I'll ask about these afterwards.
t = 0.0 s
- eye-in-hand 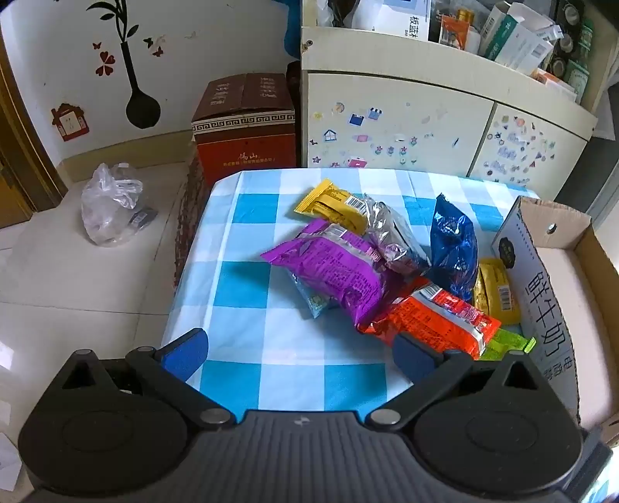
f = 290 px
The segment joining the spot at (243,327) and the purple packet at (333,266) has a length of 9.9 centimeters.
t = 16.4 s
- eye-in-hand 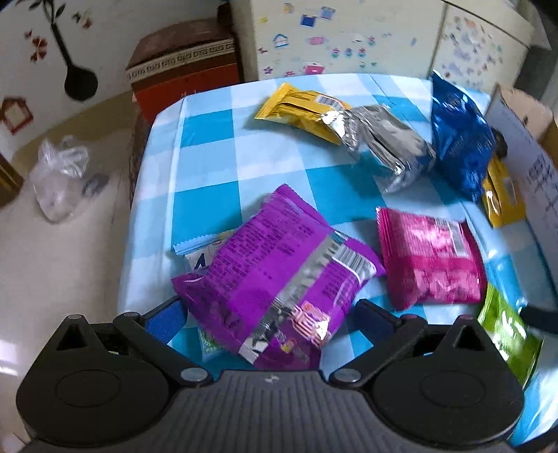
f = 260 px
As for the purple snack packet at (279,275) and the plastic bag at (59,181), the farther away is the plastic bag.
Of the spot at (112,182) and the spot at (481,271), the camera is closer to the spot at (481,271).
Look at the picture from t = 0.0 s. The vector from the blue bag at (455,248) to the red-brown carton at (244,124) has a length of 45.2 centimeters.
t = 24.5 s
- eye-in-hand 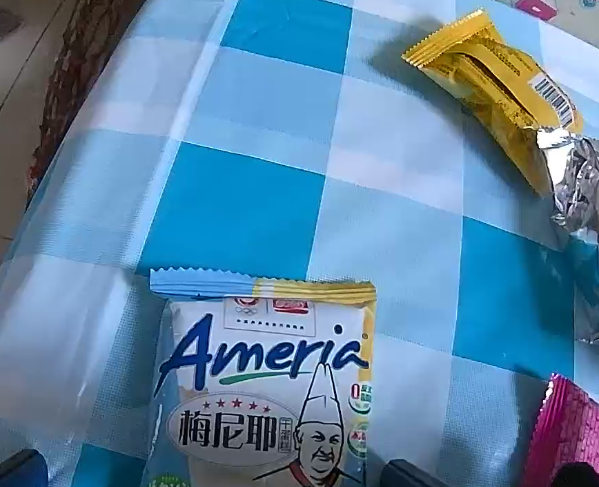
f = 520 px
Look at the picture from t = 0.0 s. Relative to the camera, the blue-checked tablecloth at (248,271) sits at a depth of 29.6 centimeters.
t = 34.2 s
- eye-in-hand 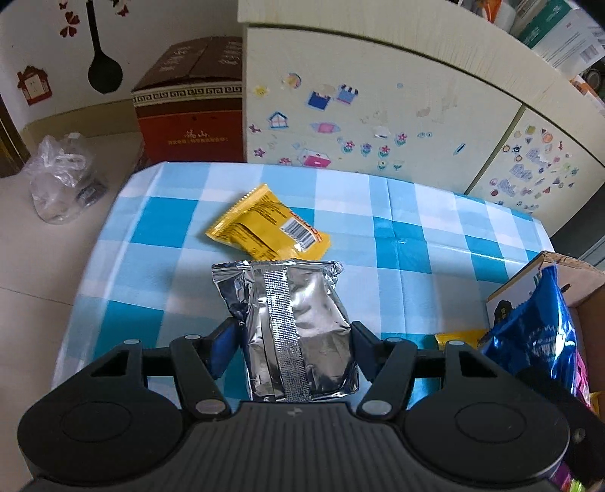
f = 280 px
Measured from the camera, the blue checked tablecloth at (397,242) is 24.1 centimeters away.
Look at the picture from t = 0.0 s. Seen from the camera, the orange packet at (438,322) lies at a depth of 20.7 centimeters.
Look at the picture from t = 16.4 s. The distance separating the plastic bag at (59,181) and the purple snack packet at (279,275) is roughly 62.6 centimeters.
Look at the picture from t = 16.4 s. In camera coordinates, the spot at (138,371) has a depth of 5.6 centimeters.
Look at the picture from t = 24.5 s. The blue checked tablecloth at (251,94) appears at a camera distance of 19.9 centimeters.
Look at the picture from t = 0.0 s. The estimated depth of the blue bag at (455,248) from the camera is 22.3 centimeters.
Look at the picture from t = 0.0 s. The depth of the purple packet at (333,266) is 24.2 centimeters.
